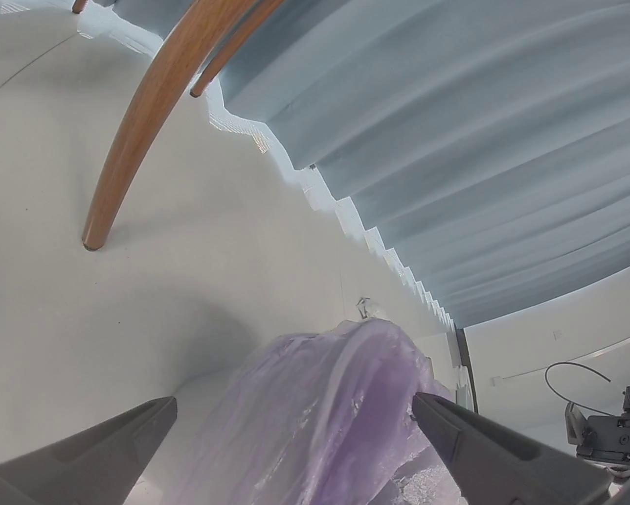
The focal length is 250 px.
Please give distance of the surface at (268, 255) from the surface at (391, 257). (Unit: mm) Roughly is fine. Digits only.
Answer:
838
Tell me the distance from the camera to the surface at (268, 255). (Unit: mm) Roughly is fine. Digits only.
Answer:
487
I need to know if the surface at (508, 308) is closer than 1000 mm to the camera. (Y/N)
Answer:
N
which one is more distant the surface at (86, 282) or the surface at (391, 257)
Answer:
surface at (391, 257)
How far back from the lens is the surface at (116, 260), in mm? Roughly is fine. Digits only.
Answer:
250
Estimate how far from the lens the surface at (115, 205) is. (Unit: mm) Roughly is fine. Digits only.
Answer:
188
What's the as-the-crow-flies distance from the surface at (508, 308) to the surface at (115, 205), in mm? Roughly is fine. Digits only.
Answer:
2731
